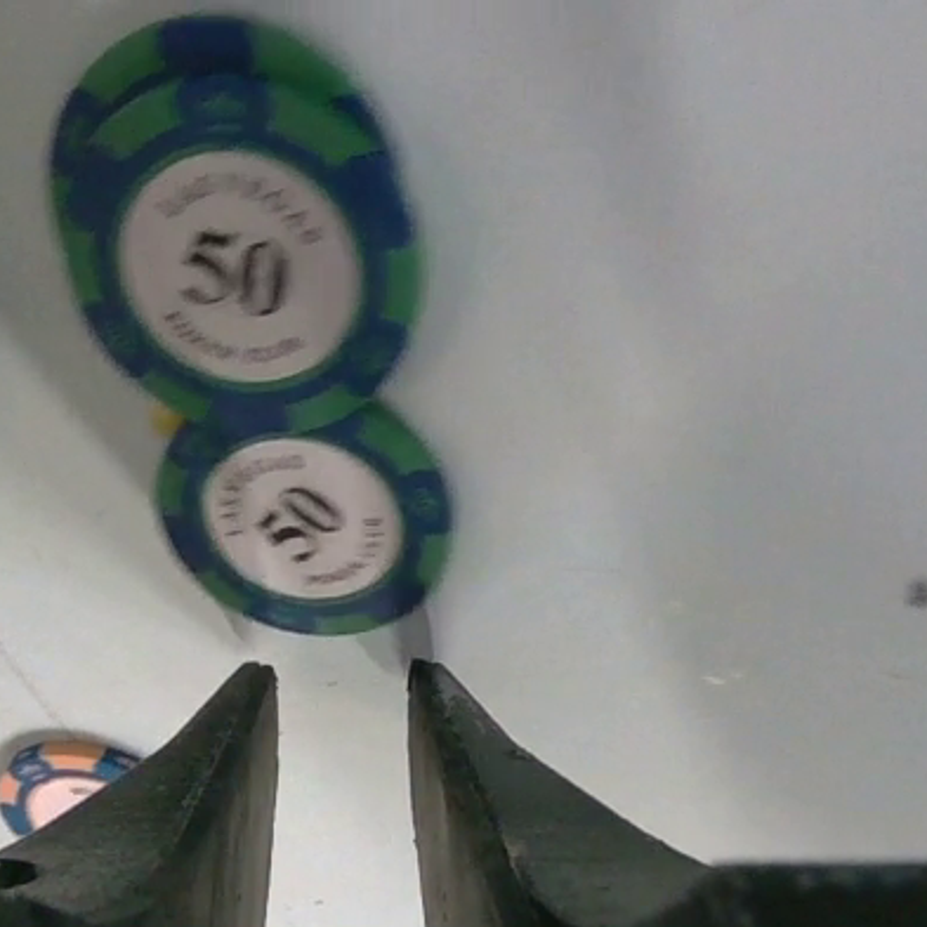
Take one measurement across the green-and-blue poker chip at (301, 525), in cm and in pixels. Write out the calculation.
Real size ≈ 3.9 cm
Edge pixels: (172, 542), (448, 507)
Size in pixels = √((448 − 172)² + (542 − 507)²) = 278 px
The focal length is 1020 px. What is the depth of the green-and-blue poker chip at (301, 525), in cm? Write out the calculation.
Depth = focal length × real size ÷ size in pixels = 1020 × 3.9 ÷ 278 = 14.3 cm
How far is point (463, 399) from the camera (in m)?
0.121
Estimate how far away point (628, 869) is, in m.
0.075
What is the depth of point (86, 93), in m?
0.103
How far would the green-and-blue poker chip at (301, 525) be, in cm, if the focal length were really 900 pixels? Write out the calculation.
Depth = focal length × real size ÷ size in pixels = 900 × 3.9 ÷ 278 = 12.6 cm
